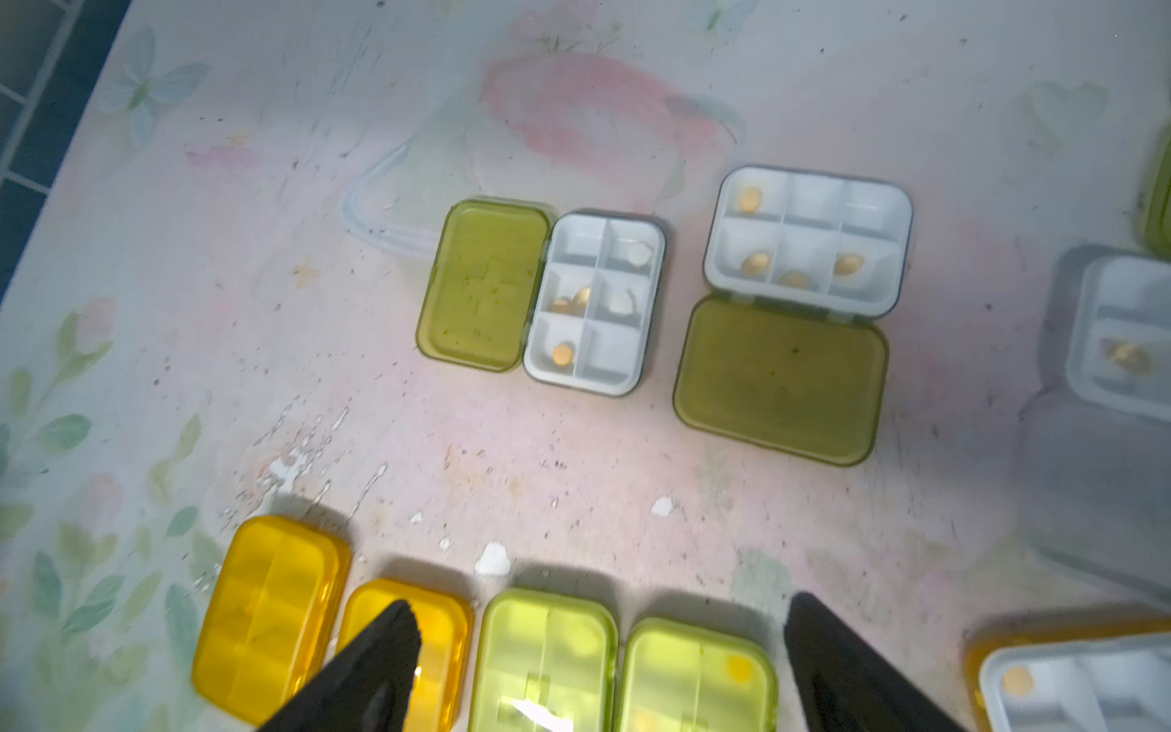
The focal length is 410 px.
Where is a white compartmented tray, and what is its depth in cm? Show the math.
Position in the image: (604, 252)
Edges: (577, 387), (611, 217)
Size in the image = sqrt((611 - 577)^2 + (387 - 217)^2) = 173 px
Actual size: about 9.7 cm
Distance from the camera = focal length * actual size / size in the image = 410 * 9.7 / 173 = 23.0 cm
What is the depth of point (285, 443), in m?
0.276
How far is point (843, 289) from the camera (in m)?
0.217
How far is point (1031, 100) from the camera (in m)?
0.225
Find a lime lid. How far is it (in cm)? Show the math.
Position in the image: (482, 288)
Edges: (464, 364), (501, 202)
Size in the image = sqrt((501 - 464)^2 + (364 - 202)^2) = 166 px
Actual size: about 10.3 cm
Distance from the camera = focal length * actual size / size in the image = 410 * 10.3 / 166 = 25.4 cm
